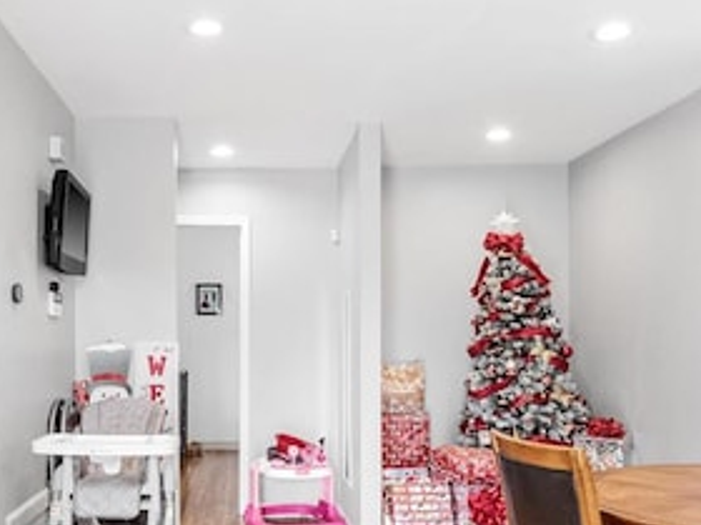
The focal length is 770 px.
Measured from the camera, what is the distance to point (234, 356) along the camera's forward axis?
8.84 metres

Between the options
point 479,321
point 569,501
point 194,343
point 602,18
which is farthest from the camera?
point 194,343

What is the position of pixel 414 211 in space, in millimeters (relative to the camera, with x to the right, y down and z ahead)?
(436, -356, 5939)

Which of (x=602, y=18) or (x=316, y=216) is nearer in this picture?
(x=602, y=18)

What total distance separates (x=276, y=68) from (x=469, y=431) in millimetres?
2885

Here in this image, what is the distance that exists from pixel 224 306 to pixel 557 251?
14.0 feet

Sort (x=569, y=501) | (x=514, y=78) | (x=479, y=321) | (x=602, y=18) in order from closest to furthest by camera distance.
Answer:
(x=569, y=501), (x=602, y=18), (x=514, y=78), (x=479, y=321)

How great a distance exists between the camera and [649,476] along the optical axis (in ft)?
9.50

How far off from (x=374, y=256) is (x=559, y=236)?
1948mm

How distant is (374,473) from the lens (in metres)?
4.62

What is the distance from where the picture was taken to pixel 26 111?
11.3 ft

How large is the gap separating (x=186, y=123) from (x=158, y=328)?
1241 mm

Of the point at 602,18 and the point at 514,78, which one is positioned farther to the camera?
the point at 514,78

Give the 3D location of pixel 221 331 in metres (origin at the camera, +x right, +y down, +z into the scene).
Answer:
(-1.56, 0.83, 9.01)

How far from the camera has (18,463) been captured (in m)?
3.04

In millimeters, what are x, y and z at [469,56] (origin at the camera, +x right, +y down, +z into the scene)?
(513, -927, 3819)

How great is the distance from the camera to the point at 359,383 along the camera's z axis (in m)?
4.69

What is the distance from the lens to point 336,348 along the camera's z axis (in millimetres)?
5569

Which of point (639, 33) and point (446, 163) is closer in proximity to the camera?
point (639, 33)

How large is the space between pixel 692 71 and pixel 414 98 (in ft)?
4.34

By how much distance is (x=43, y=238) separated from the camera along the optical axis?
358 centimetres

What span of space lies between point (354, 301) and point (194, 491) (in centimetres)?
276

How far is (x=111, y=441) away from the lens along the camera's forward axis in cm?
283
